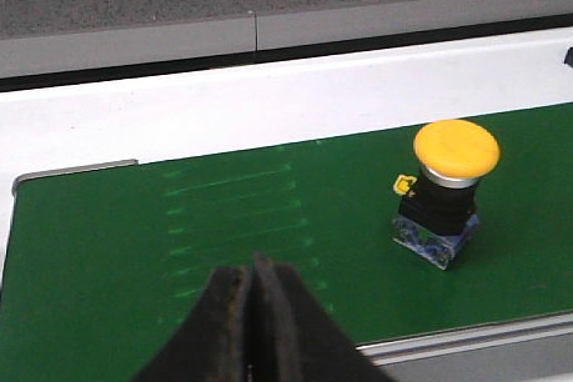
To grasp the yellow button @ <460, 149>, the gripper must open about 1.5 in.
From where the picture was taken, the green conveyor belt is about 13.7 in away.
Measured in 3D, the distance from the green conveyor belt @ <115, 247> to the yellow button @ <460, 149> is 7.6 in.
